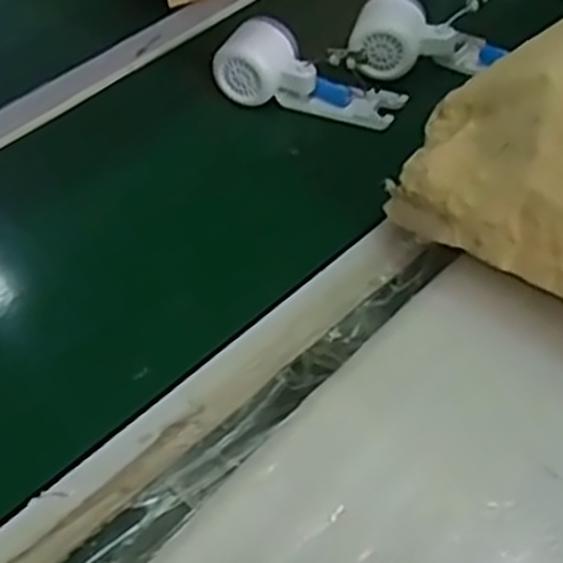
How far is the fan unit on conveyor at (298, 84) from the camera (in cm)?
69.6
